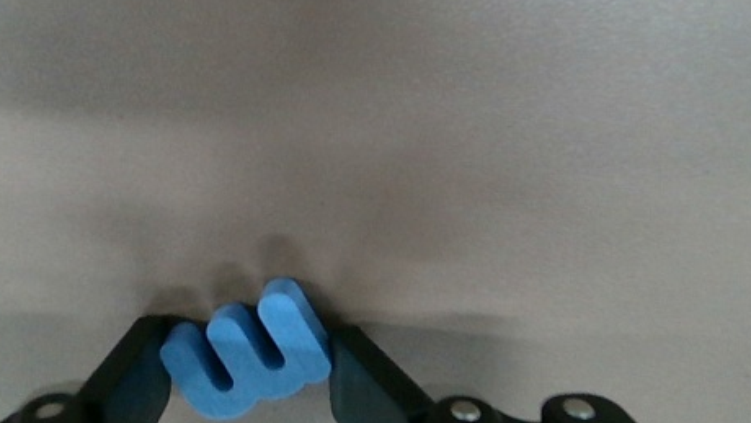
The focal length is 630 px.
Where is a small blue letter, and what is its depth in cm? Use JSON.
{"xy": [250, 353], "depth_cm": 14.1}
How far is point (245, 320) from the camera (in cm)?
14.4
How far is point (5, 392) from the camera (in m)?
0.16
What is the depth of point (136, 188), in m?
0.14
